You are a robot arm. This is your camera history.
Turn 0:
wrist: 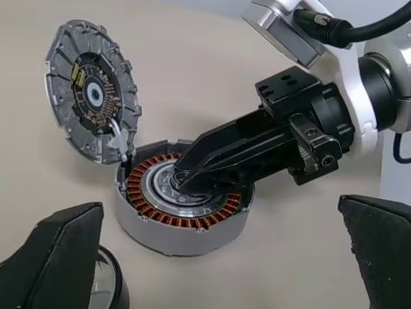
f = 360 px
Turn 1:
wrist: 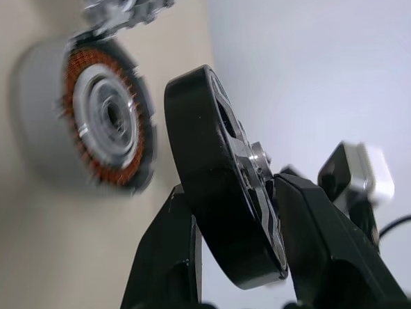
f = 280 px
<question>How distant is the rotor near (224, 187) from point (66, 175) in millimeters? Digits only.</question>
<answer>99</answer>
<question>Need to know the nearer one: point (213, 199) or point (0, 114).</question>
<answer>point (213, 199)</answer>
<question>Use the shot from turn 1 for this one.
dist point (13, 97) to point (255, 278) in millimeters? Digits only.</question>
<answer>122</answer>
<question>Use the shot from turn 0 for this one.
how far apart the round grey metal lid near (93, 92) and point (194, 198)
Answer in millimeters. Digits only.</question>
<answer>88</answer>
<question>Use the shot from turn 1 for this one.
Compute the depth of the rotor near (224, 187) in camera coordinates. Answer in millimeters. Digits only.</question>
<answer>70</answer>
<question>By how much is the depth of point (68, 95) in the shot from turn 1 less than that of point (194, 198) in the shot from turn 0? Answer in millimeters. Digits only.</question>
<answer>86</answer>
